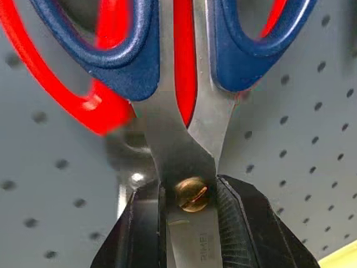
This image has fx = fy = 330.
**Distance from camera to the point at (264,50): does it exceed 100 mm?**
Nope

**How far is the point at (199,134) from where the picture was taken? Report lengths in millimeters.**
92 mm

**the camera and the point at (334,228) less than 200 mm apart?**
Nope

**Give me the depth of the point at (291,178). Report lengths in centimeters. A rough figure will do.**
22 cm

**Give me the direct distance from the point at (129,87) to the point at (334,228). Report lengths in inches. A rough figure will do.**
10 in

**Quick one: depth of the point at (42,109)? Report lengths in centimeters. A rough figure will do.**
13 cm

